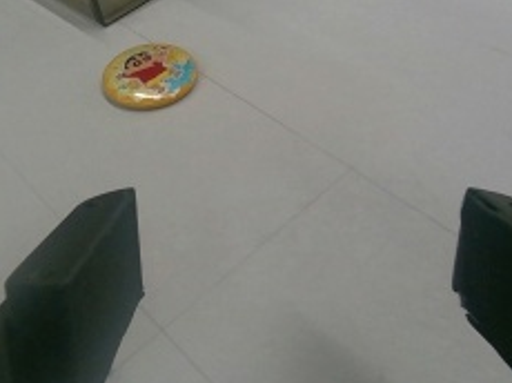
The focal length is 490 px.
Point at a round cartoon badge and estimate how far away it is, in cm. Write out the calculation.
Position in the image: (150, 76)
Edges: (103, 76), (197, 76)
Size in the image = 197 - 103 = 94 px
True size ≈ 4.3 cm
Depth = focal length × true size / size in the image = 490 × 4.3 / 94 = 22.4 cm
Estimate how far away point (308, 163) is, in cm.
19.1
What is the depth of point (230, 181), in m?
0.187
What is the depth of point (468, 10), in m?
0.258
